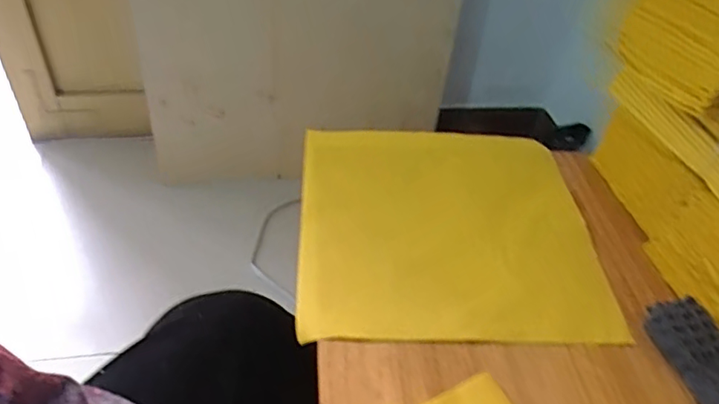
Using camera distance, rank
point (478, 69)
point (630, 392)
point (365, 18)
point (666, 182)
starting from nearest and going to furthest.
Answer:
point (630, 392), point (666, 182), point (365, 18), point (478, 69)

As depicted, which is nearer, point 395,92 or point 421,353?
point 421,353

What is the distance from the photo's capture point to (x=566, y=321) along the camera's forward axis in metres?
0.502

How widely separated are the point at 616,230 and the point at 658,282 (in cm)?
7.1

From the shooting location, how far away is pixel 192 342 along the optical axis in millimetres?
526

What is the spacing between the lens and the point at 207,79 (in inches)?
44.79

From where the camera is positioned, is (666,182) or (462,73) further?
(462,73)

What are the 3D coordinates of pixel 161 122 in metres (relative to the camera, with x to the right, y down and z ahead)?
(-0.424, -0.169, 1.195)

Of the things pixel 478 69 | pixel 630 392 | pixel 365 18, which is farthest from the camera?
pixel 478 69

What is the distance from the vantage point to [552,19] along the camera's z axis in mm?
1291

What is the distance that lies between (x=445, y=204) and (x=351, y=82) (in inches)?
28.09

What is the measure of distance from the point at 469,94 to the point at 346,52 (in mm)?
335

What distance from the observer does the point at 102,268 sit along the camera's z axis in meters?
1.232

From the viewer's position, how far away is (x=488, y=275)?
1.743ft

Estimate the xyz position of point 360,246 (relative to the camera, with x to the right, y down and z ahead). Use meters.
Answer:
(0.001, 0.043, 0.540)

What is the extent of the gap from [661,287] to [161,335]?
483 millimetres

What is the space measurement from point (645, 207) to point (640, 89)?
125 mm

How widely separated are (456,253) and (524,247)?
0.235 ft

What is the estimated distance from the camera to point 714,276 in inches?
19.86

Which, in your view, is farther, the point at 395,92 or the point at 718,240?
the point at 395,92

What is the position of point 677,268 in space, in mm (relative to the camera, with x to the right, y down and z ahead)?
(310, 65, 546)

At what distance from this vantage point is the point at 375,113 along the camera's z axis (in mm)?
1249

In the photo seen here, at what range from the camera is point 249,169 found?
1.292 m
